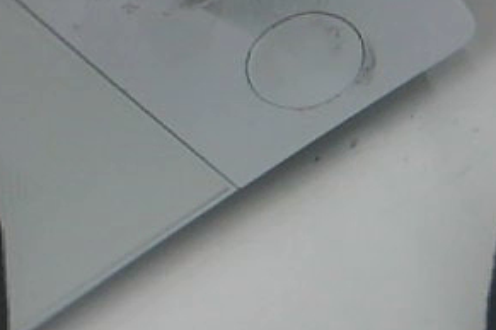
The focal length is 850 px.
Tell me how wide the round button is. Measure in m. ~0.036 meters
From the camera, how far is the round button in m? ~0.250 meters
